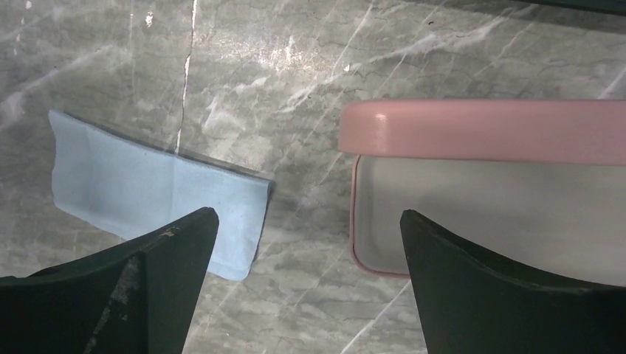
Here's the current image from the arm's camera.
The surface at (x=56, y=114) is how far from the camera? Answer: 19.2 centimeters
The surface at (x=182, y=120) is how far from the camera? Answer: 17.9 centimeters
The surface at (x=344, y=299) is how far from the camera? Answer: 18.7 centimeters
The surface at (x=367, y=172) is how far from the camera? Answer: 16.7 centimeters
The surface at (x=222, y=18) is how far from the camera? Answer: 16.2 centimeters
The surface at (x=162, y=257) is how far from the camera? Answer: 10.0 centimeters
